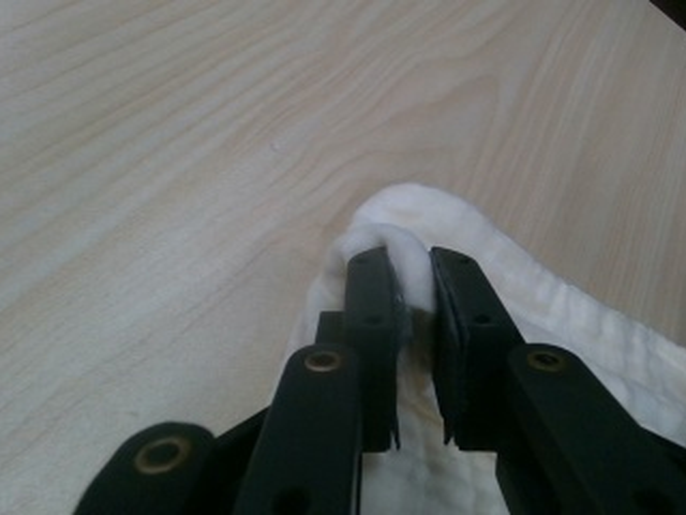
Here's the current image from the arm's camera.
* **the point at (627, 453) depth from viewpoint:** 5.0 cm
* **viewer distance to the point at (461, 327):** 7.4 cm
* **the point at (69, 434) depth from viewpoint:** 9.7 cm
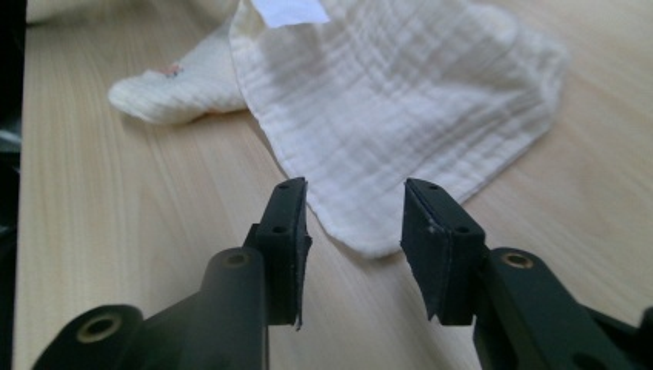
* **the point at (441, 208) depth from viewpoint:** 8.2 cm
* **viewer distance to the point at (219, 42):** 23.2 cm
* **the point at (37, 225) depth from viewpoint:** 17.9 cm
